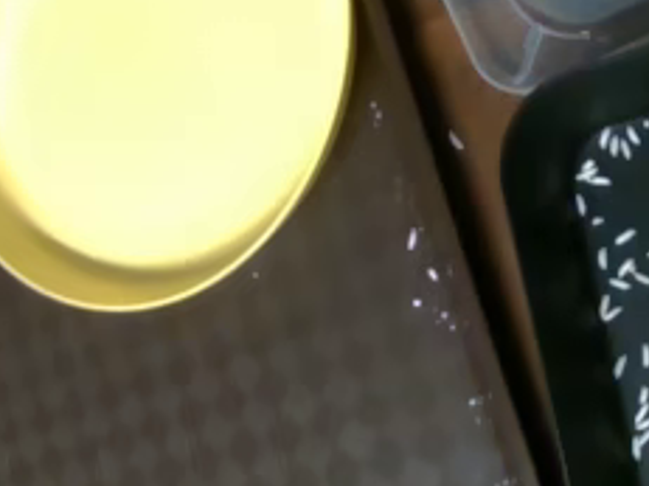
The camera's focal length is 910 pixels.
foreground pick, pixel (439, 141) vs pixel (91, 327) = pixel (439, 141)
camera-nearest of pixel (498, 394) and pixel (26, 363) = pixel (498, 394)
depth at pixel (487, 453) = 28.0 cm
